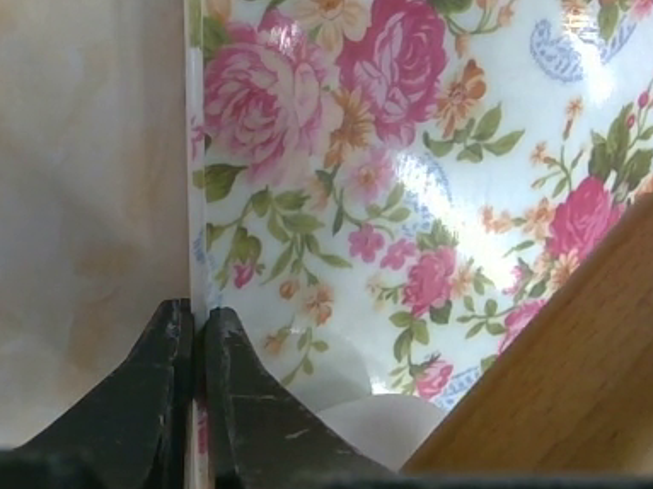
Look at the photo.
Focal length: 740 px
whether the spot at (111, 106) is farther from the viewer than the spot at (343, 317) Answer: No
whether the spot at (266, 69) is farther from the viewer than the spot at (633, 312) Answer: Yes
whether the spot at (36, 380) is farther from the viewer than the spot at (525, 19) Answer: No
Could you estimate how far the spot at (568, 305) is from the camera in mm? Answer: Around 125 millimetres.
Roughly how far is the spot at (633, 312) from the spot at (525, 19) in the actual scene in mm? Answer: Straight line: 91 millimetres.
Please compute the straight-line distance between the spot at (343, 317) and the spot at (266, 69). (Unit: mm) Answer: Around 64 millimetres, point to point.
